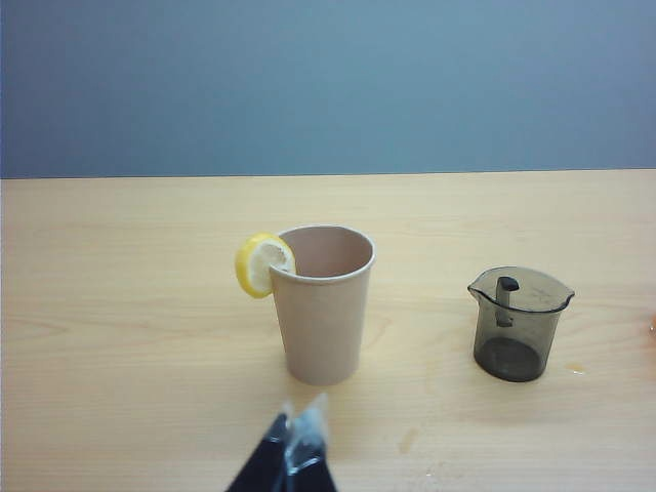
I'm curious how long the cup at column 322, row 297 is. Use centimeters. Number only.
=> 11.0
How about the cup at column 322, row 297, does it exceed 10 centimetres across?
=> no
